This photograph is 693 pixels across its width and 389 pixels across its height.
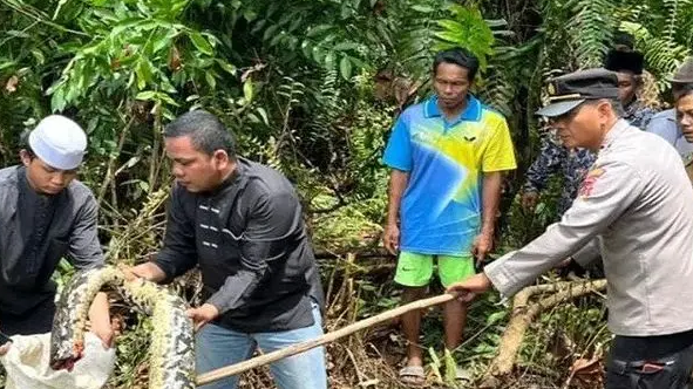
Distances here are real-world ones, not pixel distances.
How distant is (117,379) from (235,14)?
2.41 meters

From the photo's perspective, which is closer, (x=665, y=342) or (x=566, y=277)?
(x=665, y=342)

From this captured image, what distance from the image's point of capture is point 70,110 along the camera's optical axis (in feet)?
20.3

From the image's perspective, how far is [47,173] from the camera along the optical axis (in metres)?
3.93

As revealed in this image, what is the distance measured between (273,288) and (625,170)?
1538 millimetres

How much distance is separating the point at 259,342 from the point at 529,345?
2.42 meters

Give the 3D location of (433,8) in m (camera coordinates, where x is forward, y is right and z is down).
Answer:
(6.49, 0.56, -1.21)

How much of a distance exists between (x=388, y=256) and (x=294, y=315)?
274cm

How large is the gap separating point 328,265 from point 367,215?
132 centimetres

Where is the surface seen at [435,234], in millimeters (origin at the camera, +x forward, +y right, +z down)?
(5842, 529, 243)

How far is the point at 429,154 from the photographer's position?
584 centimetres

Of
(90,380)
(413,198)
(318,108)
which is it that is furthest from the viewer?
(318,108)

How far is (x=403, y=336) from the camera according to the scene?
636cm

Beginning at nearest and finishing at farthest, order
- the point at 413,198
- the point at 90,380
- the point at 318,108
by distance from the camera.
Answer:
the point at 90,380 → the point at 413,198 → the point at 318,108

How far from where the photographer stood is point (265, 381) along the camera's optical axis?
555 centimetres

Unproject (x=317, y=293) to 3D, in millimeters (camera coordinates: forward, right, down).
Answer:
(4488, -135, 457)

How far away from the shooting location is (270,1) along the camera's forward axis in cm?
634

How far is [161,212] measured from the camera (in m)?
6.17

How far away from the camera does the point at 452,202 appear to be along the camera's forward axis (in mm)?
5821

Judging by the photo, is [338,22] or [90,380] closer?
[90,380]

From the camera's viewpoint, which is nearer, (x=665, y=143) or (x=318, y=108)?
(x=665, y=143)

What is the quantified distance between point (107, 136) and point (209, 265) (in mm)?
1977

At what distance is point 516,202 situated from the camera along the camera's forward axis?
713 centimetres
